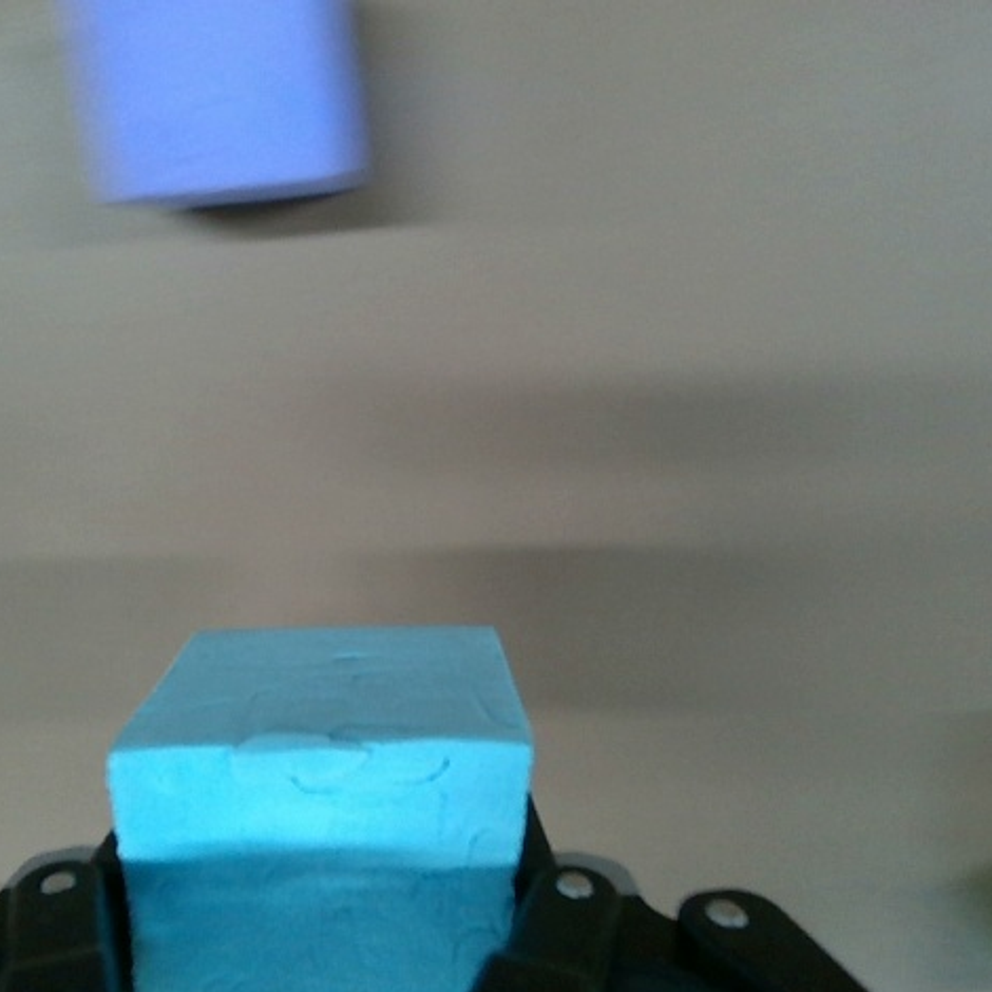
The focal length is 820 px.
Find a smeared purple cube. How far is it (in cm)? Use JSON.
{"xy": [216, 102], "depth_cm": 20.1}
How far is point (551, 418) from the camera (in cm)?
28.8
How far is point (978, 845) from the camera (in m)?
0.343
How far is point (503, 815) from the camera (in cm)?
11.8
